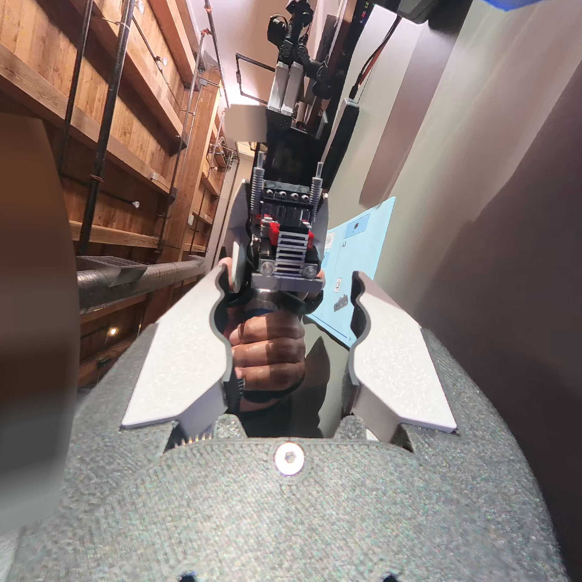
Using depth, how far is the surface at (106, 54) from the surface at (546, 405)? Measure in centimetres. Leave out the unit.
496.6

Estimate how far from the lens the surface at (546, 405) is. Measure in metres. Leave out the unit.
0.072

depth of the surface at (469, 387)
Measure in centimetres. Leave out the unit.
7.0

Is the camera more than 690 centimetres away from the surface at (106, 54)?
no

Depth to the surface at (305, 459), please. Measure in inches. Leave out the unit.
2.0

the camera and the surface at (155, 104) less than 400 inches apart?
yes

